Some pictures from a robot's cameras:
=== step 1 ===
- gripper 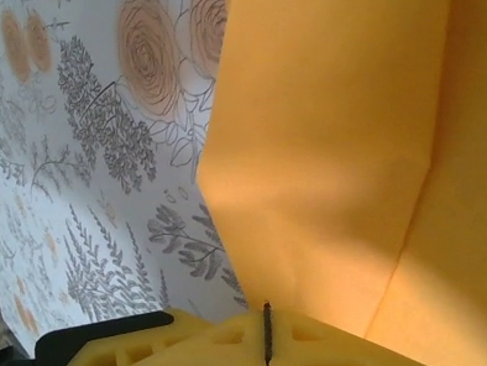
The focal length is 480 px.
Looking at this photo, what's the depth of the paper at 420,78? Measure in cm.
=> Approximately 8.4 centimeters
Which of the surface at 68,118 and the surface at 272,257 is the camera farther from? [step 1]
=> The surface at 68,118
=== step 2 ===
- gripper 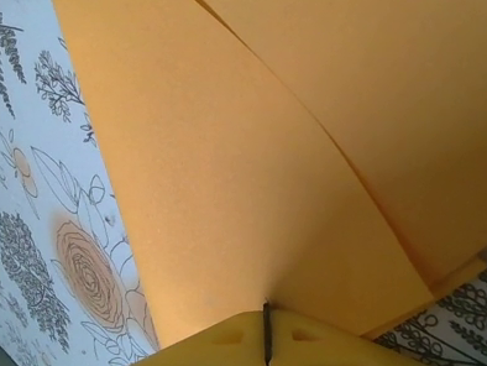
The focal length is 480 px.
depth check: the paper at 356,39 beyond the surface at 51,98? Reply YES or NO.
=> NO
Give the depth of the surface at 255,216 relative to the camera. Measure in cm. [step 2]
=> Approximately 8.4 centimeters
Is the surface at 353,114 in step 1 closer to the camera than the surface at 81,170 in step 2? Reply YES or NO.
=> YES
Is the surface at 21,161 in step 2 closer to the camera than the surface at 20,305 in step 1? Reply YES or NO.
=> YES
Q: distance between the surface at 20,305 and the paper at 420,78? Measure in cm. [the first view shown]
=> Approximately 51.4 centimeters
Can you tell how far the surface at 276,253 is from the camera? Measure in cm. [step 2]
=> Approximately 8.4 centimeters
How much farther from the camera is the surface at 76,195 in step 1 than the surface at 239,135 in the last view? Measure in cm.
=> 17.9 centimeters
